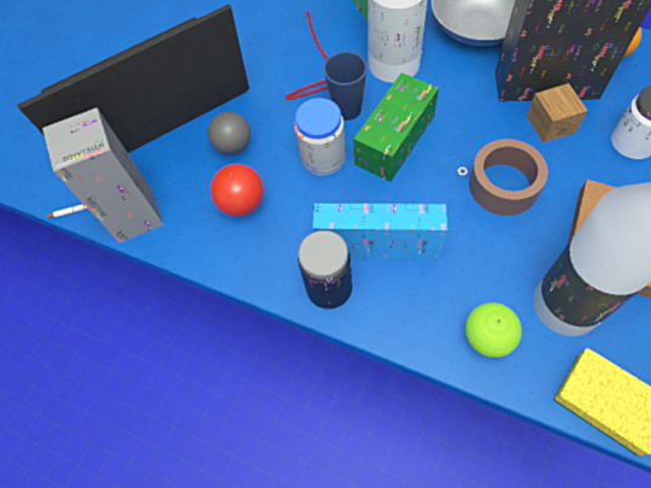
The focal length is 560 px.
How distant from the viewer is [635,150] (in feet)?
2.649

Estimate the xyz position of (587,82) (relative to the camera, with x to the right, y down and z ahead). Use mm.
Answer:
(405, -250, 847)

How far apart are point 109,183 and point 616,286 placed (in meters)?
0.606

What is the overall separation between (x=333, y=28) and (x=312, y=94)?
0.156m

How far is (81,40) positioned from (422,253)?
0.752 m

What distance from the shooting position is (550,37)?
2.524 ft

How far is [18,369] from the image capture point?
1.533m

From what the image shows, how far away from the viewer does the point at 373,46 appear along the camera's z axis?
881mm

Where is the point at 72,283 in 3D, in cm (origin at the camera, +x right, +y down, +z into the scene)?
(-73.7, 11.6, 163.3)

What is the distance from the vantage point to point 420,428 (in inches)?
54.79

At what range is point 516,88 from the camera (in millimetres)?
865

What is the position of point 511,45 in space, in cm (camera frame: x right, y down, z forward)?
(27.5, -29.3, 80.9)

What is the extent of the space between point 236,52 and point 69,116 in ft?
0.848

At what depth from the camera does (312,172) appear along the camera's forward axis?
2.797 ft

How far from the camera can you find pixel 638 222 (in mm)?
499

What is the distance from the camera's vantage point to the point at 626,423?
644mm
